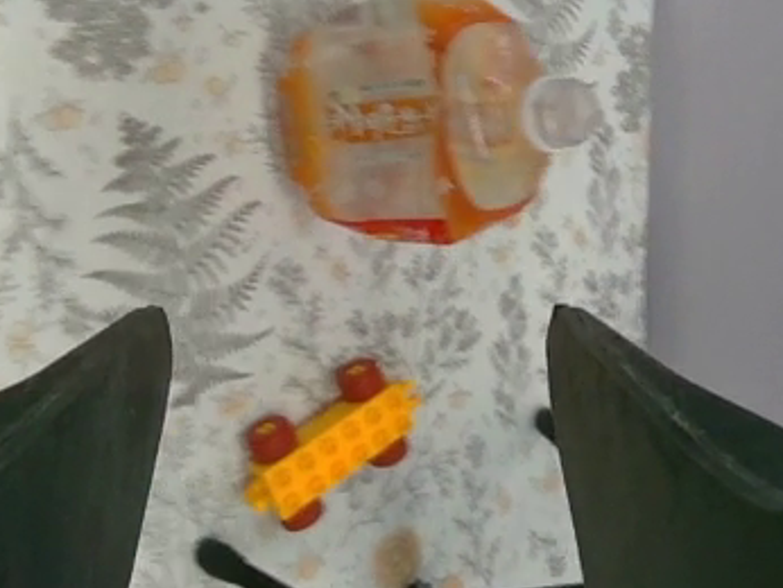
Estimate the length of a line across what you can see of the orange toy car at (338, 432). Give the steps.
True span: about 11.6 cm
Edge pixels: (248, 498), (411, 380)
Apparent span = sqrt((411 - 248)^2 + (498 - 380)^2) = 201 px
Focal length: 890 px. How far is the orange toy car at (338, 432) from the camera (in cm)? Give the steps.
Depth = focal length * true span / apparent span = 890 * 11.6 / 201 = 51.4 cm
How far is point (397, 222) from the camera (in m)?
0.44
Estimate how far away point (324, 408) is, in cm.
52.3
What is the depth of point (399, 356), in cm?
55.3
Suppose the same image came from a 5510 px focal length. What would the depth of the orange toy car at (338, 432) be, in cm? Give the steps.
Depth = focal length * true span / apparent span = 5510 * 11.6 / 201 = 318.0 cm
